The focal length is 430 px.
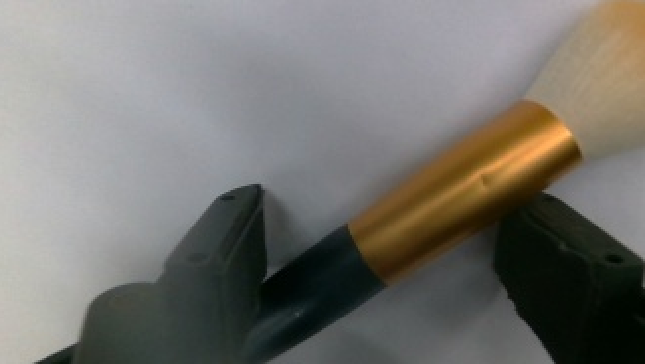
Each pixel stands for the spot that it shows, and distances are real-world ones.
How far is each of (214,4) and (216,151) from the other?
3.3 cm

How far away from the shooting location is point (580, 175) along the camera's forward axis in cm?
9.7

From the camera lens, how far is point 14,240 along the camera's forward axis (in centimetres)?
11.2

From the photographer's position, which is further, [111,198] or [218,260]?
[111,198]

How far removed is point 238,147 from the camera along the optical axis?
0.103 meters

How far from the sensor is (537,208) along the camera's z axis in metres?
0.077

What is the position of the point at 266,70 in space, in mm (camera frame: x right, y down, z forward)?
(-13, -25, 99)

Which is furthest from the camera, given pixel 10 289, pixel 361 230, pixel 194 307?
pixel 10 289

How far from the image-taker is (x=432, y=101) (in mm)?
97

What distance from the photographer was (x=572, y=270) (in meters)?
0.063

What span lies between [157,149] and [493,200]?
0.077 m

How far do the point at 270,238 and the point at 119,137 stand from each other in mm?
43

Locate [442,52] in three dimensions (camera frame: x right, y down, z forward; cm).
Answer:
(2.7, -2.9, 9.5)

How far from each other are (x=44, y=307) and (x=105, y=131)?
0.051 meters

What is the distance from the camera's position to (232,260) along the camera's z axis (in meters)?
0.069

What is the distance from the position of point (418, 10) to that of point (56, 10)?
0.082 meters

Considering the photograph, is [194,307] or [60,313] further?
[60,313]

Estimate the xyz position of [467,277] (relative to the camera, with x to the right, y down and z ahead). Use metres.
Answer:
(0.036, 0.024, 0.104)

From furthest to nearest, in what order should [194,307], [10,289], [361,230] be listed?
[10,289]
[361,230]
[194,307]

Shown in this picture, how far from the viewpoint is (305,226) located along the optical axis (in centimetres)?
10.5

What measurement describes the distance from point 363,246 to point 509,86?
49 mm

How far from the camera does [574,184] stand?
0.321 feet
